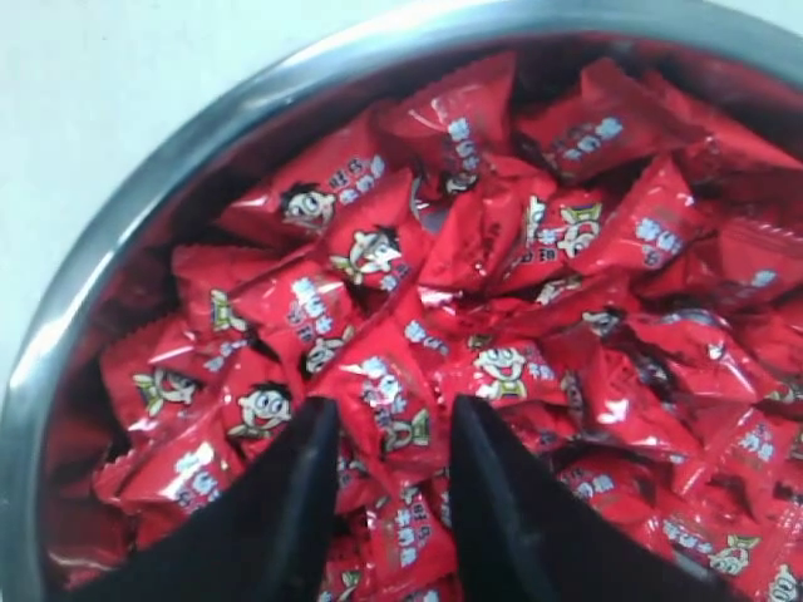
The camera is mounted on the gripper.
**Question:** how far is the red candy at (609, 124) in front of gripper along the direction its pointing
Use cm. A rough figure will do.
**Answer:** 3 cm.

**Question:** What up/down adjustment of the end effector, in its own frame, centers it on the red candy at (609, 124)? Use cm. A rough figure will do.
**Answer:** Up: 6 cm.

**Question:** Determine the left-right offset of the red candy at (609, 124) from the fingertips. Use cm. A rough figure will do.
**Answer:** Right: 4 cm.

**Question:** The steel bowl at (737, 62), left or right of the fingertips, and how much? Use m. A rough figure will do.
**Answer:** Right: 0.07 m.

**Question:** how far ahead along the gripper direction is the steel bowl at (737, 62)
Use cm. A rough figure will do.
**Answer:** 3 cm.

